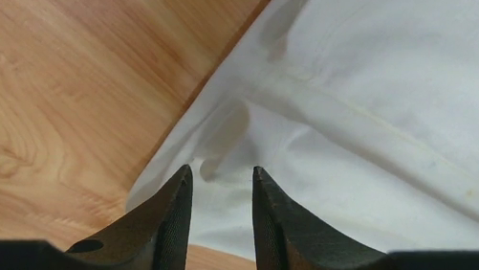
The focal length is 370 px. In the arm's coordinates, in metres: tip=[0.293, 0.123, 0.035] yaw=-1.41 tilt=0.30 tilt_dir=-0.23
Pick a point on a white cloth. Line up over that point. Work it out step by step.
White cloth: pixel (372, 88)
Where the gripper would land: (216, 143)
Offset right in the picture ≈ 0.066 m
Offset up in the picture ≈ 0.025 m
Picture right, in the arm's axes = (cos(yaw), sin(yaw)) = (cos(-1.41), sin(-1.41)) = (0.160, -0.987)
Picture up, in the arm's axes = (-sin(yaw), cos(yaw)) = (0.987, 0.160)
Move = offset right × picture right + offset up × picture up = 0.066 × (0.160, -0.987) + 0.025 × (0.987, 0.160) = (0.035, -0.061) m
Target = tip + move = (0.293, 0.123) + (0.035, -0.061) = (0.328, 0.062) m
Length of the move = √(0.035² + (-0.061)²) = 0.070 m
Lined up already (within 0.02 m)? 0.070 ≥ 0.02, so no
